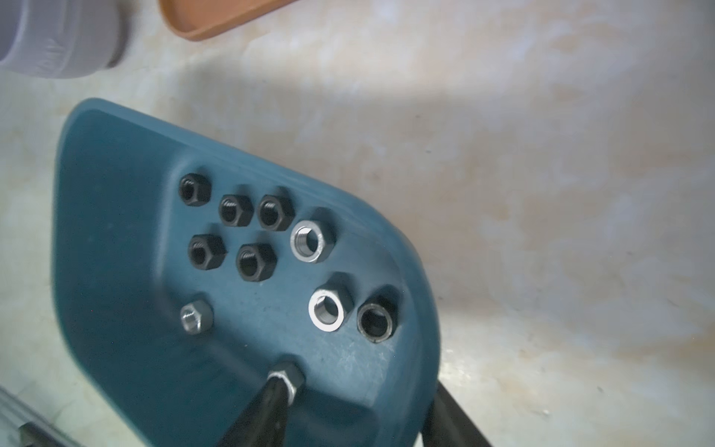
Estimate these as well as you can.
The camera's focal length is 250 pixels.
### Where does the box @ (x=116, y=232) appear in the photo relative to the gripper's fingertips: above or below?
Above.

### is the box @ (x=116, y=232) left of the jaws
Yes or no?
Yes.

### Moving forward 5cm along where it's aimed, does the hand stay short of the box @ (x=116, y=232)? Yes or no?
Yes.

